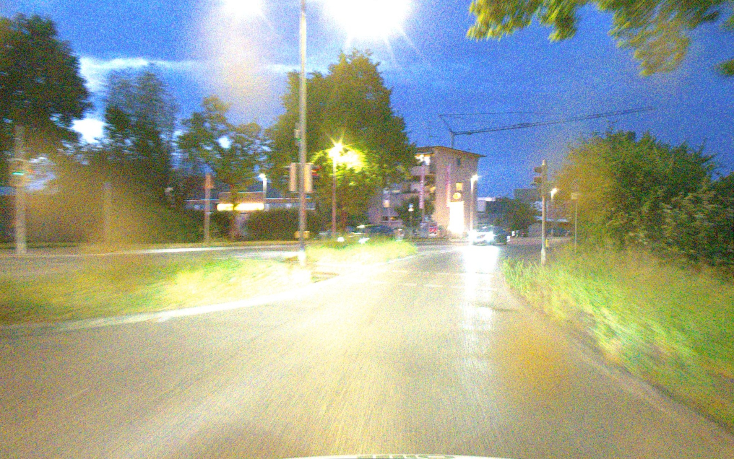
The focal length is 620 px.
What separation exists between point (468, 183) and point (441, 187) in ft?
24.1

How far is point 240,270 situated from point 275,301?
199cm

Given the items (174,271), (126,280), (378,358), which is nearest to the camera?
(378,358)

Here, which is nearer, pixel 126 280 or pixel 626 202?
pixel 126 280

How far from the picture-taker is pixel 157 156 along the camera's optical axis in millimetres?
37413

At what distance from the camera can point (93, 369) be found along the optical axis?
5972mm

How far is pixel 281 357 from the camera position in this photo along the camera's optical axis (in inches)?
272

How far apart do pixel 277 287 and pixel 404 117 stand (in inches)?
1198

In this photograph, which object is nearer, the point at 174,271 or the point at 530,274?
the point at 174,271

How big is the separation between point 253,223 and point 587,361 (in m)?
38.5

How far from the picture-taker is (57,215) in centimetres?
3516

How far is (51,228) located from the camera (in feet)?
115

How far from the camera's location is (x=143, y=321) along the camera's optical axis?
8767mm

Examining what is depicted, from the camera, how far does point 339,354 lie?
6.98m

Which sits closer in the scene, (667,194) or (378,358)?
(378,358)

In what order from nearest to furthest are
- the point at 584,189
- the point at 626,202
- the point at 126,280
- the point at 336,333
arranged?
the point at 336,333 < the point at 126,280 < the point at 626,202 < the point at 584,189

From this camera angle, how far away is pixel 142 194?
116ft

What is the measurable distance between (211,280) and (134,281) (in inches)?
50.4

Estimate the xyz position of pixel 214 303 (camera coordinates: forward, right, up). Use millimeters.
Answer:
(10384, -2668, -1251)

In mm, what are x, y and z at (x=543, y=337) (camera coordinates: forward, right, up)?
(8672, 2386, -1497)

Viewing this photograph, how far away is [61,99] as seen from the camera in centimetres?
3212

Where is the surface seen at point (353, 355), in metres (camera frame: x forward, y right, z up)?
(6.96, -0.22, -1.40)

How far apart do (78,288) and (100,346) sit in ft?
7.78
